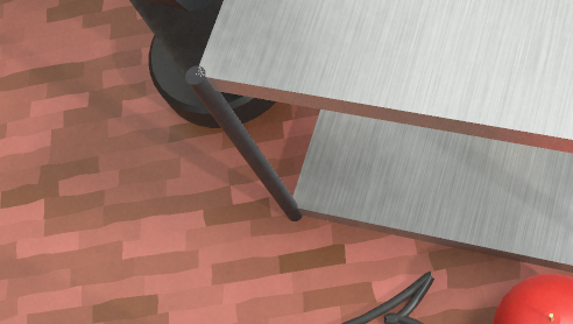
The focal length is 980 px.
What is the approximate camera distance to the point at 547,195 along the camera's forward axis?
2.237 ft

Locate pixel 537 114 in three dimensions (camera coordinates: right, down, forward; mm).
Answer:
(126, -24, 484)

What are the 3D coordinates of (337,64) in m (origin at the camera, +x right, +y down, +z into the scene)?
(0.027, -0.052, 0.525)

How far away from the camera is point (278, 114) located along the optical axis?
782 millimetres

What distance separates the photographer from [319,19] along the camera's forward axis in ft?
1.769

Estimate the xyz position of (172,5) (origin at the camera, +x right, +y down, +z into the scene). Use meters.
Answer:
(-0.073, -0.101, 0.631)

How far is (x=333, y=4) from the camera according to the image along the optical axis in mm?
541

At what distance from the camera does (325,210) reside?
0.721 metres

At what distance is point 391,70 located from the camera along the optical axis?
0.515 meters

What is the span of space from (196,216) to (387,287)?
162 mm

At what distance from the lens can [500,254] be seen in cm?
68.5

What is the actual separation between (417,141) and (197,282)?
0.644 ft

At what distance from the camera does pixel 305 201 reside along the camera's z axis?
0.728m

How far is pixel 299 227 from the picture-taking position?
0.739m
